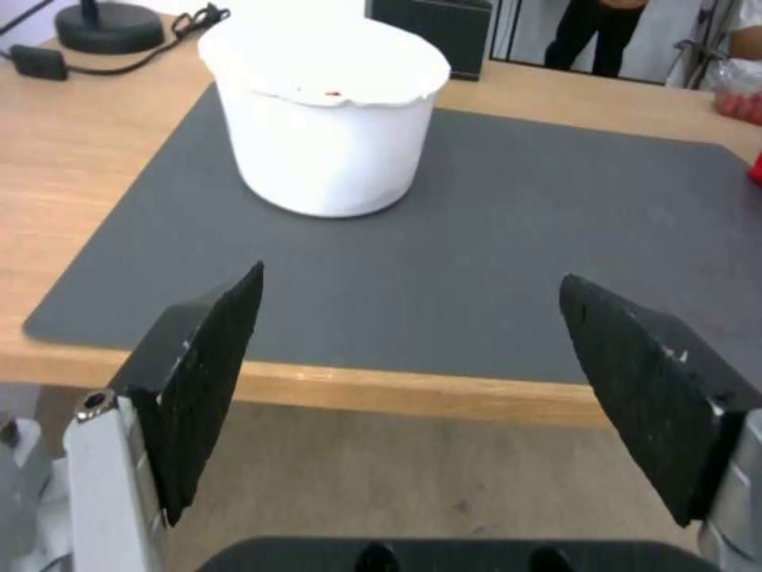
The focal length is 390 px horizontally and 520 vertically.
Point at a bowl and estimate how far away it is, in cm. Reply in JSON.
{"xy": [325, 118], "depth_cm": 29.1}
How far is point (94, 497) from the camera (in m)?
0.062
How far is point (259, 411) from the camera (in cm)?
110.6
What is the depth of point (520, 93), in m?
0.656
